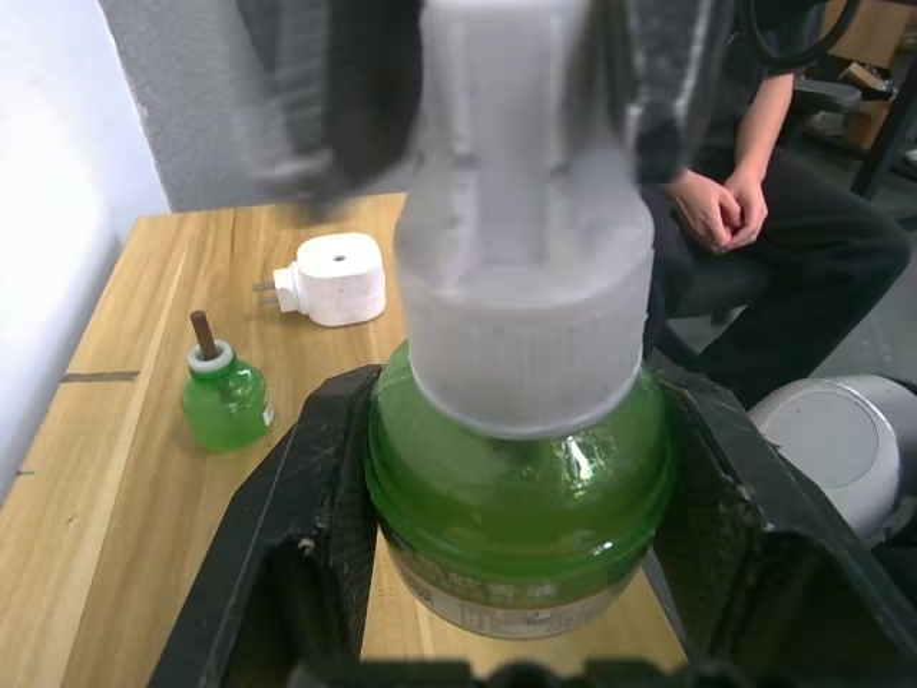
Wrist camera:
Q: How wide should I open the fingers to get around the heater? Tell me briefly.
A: Width-wise, the heater comes in at 7.5 centimetres.
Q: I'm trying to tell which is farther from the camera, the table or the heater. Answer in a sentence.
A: Of the table and the heater, the more distant from the viewpoint is the heater.
